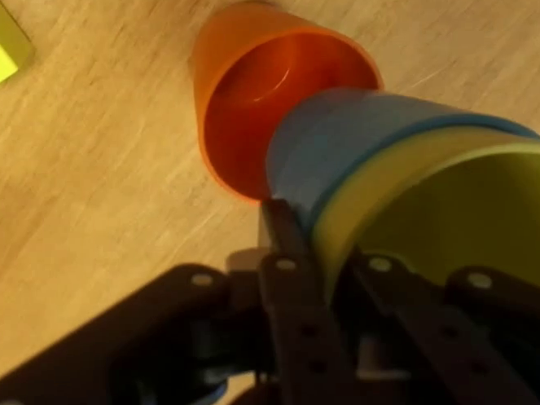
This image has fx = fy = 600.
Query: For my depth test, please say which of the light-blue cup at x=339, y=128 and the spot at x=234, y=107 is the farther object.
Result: the spot at x=234, y=107
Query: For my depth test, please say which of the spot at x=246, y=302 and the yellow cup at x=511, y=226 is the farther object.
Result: the yellow cup at x=511, y=226
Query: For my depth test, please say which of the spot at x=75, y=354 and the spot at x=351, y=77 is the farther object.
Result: the spot at x=351, y=77
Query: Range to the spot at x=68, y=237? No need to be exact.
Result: 34 cm
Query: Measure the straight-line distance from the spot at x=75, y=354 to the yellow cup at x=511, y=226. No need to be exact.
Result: 14 cm
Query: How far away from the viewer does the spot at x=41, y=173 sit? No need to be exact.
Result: 31 cm
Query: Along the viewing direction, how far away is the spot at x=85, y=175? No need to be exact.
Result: 32 cm
